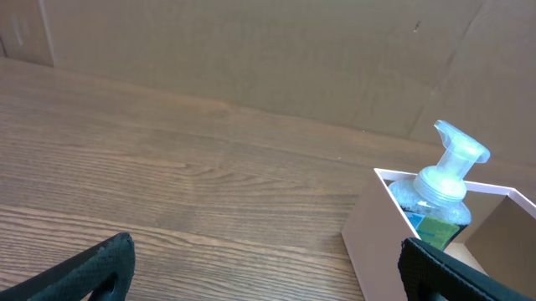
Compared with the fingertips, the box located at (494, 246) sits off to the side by 275 mm right.
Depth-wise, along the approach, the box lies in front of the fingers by 174 mm.
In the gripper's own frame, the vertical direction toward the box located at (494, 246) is down.
